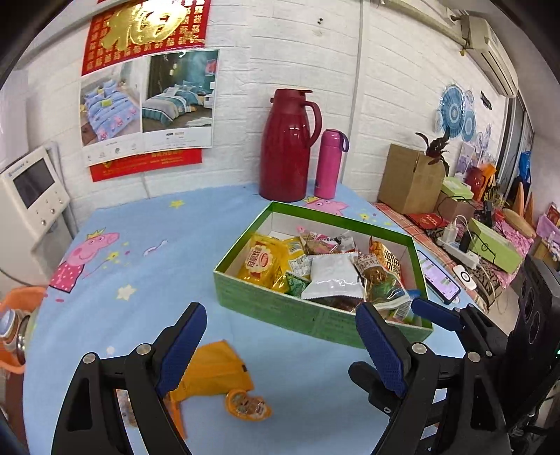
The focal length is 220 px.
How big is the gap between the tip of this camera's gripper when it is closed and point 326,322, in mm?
130

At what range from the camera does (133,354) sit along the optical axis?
62 mm

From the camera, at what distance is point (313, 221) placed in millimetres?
404

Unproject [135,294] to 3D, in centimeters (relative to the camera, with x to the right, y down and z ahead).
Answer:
(-23.6, 7.9, 28.6)

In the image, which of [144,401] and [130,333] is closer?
[144,401]

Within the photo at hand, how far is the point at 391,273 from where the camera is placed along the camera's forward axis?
0.850 ft

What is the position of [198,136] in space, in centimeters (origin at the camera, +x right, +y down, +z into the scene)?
(-22.0, -29.4, 49.3)

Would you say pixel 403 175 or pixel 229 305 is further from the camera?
pixel 403 175

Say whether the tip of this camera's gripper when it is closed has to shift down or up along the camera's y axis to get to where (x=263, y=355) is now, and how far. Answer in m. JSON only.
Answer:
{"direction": "down", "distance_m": 0.099}

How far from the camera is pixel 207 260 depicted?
0.37m

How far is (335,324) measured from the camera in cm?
23.3

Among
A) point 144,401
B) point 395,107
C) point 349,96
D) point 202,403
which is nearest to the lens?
point 144,401

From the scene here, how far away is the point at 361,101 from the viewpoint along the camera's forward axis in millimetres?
567

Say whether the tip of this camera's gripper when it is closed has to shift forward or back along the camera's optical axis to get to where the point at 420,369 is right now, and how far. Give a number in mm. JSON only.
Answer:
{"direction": "back", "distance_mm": 74}

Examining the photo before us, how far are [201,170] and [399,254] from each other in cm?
55.7

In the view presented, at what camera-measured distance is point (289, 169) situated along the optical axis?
53.0 centimetres

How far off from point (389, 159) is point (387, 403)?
87.4 centimetres

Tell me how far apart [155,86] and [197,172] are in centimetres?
29.1

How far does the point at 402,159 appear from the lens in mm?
679

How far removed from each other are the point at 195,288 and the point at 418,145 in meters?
1.01

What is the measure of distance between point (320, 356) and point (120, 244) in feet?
1.47

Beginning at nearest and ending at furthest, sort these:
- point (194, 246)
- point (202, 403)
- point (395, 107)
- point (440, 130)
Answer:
1. point (202, 403)
2. point (194, 246)
3. point (395, 107)
4. point (440, 130)

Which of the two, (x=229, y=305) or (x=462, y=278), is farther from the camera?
(x=462, y=278)

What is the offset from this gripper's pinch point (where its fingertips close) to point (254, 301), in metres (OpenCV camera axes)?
(-0.032, 0.033, 0.125)

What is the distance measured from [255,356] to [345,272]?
153 millimetres

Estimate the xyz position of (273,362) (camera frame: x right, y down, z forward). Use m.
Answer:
(-0.009, 0.140, 0.233)

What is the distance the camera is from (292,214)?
411 mm
